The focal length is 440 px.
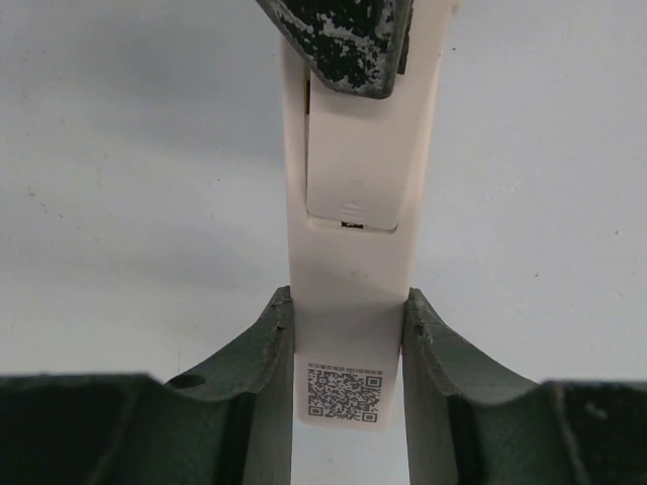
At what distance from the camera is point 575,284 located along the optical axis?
0.223 meters

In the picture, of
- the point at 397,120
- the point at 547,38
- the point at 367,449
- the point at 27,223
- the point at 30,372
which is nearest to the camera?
the point at 397,120

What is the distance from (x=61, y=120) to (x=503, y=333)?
30.9cm

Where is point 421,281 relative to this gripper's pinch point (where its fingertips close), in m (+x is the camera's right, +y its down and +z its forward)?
(0.045, 0.003, 0.099)

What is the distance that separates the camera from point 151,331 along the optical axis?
1.024 feet

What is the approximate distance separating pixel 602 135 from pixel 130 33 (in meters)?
0.271

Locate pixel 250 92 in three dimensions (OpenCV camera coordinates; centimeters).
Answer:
(-4.2, -8.6, 25.5)

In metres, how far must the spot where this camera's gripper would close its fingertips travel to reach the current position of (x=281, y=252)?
0.127

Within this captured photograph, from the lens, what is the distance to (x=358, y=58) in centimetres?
7.7

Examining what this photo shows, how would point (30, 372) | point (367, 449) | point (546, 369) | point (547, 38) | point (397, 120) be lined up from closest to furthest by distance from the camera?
point (397, 120), point (547, 38), point (546, 369), point (367, 449), point (30, 372)

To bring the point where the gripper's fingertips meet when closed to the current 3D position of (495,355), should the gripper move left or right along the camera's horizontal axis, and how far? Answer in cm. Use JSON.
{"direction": "right", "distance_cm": 8.9}

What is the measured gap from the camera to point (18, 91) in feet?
0.989

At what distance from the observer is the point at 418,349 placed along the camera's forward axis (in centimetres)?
10.4

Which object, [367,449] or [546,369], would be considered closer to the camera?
[546,369]

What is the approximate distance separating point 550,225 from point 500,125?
0.059 meters

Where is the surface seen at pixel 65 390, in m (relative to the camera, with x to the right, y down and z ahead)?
(-0.020, 0.011, 0.035)

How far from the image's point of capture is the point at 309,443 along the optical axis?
295 mm

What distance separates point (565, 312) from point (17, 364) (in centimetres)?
39.5

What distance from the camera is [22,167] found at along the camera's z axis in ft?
1.030

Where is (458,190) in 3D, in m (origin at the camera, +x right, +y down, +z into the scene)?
(0.074, -0.028, 0.232)

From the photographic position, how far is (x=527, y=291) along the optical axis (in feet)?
0.760

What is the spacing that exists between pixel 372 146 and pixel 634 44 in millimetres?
178

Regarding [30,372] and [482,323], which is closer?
[482,323]

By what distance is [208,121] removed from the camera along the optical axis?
266 mm

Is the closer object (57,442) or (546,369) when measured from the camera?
(57,442)

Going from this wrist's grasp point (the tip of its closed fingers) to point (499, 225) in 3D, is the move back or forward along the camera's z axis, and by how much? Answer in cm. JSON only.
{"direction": "forward", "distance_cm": 8.0}

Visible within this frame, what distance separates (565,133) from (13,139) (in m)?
0.347
